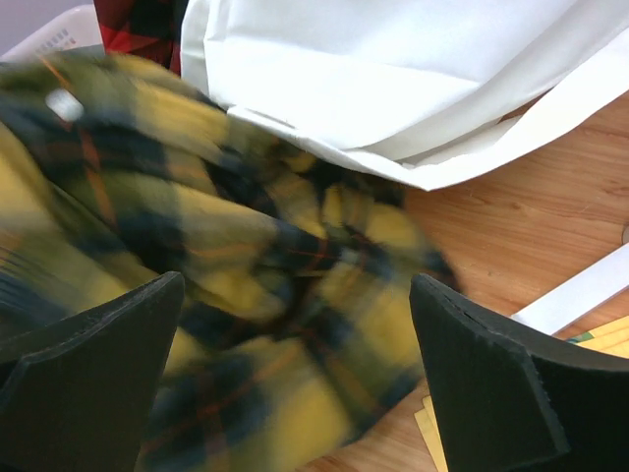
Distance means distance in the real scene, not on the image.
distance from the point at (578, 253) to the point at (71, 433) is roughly 42.5 cm
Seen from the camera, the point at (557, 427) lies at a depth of 6.3 cm.
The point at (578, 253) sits 36.9 cm from the camera.
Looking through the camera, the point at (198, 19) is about 31.3 cm away.
